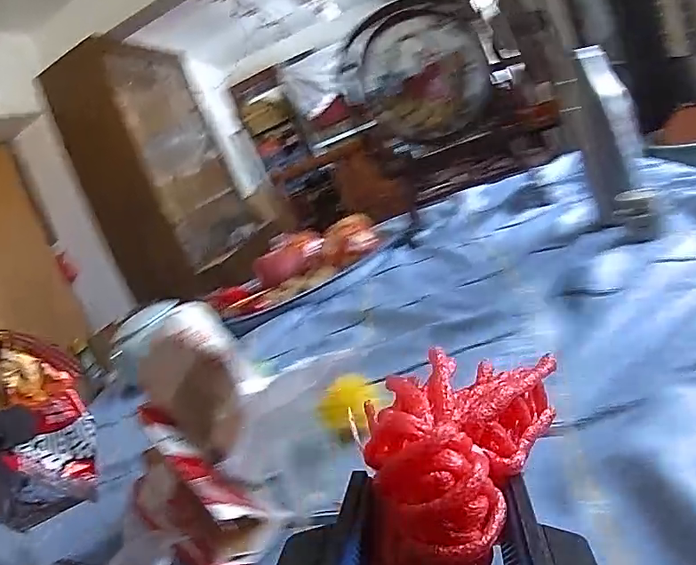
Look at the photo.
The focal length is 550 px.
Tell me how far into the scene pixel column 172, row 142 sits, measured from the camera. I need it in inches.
119.6 in.
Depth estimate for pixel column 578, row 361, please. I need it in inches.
12.6 in.
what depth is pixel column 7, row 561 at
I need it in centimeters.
39.8 cm.
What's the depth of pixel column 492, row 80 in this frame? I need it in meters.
0.758 m.
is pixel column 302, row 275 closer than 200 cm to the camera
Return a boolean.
True
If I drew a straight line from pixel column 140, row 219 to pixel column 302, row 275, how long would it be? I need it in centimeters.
215.0 cm.
